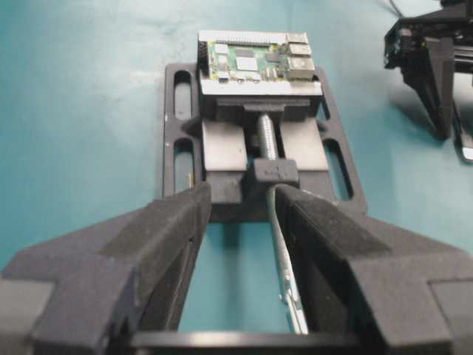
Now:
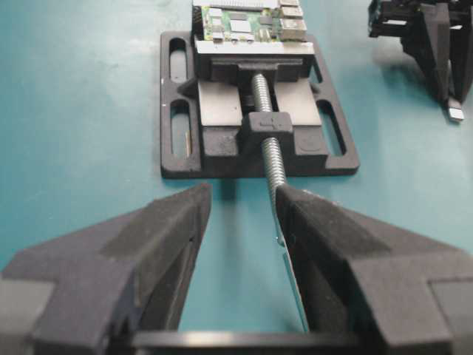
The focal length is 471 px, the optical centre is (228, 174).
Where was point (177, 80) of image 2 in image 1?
[181, 117]
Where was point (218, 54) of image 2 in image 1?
[223, 95]
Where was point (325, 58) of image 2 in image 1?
[333, 93]
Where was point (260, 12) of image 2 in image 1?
[267, 47]
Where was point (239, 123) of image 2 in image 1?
[244, 168]
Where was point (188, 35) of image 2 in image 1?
[193, 67]
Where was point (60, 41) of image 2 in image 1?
[64, 72]
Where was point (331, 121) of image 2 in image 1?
[338, 161]
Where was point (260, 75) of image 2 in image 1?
[266, 116]
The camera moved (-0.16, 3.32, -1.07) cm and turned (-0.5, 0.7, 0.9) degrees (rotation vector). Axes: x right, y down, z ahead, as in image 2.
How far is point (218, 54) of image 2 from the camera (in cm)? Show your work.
Same point in image 1: (223, 95)
Lens distortion: small
With the camera's turn undone = (223, 95) rotated by (0.5, -0.7, -0.9) degrees = (216, 91)
Shift in y = 91 - 54 = 37 px
Pixels from centre = 91 - 174 = -83 px
Depth = (focal length * move down - pixels from centre * move ahead) / shift = (471 * 3.32 - (-83) * (-1.07)) / 37 = (1563.72 - 88.81) / 37 = 1474.91 / 37 = 39.9 cm
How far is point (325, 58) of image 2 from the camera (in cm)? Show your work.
Same point in image 1: (333, 93)
Lens distortion: small
With the camera's turn undone = (333, 93) rotated by (0.5, -0.7, -0.9) degrees = (326, 87)
Shift in y = 87 - 58 = 29 px
Pixels from centre = 87 - 174 = -87 px
Depth = (focal length * move down - pixels from centre * move ahead) / shift = (471 * 3.32 - (-87) * (-1.07)) / 29 = (1563.72 - 93.09) / 29 = 1470.63 / 29 = 50.7 cm
